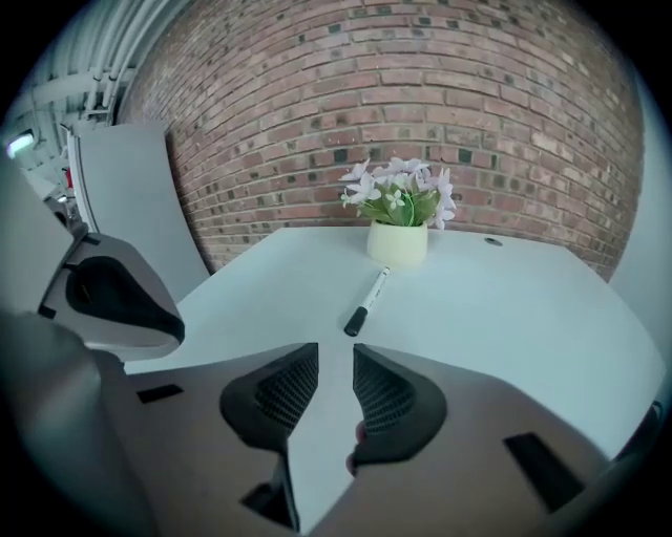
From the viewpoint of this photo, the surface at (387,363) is 75 mm away.
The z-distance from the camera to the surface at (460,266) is 287 mm.
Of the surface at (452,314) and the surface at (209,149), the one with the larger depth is the surface at (209,149).
